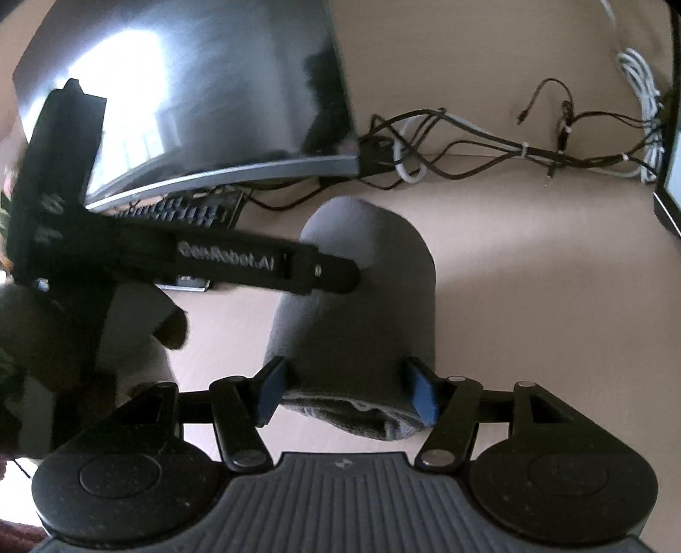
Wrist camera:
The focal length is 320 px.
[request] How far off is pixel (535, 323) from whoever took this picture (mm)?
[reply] 205 mm
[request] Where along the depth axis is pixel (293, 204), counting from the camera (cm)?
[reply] 40.8 cm
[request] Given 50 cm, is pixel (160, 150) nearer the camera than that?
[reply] yep
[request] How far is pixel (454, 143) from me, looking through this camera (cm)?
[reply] 41.0 cm
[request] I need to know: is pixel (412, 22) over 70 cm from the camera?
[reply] nope
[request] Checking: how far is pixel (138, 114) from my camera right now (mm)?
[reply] 306 mm
